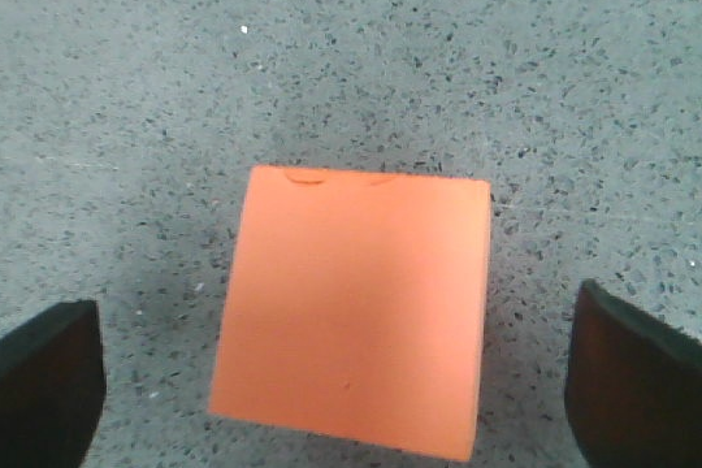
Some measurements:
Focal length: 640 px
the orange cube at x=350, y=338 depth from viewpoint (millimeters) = 142
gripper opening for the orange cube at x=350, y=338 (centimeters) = 6
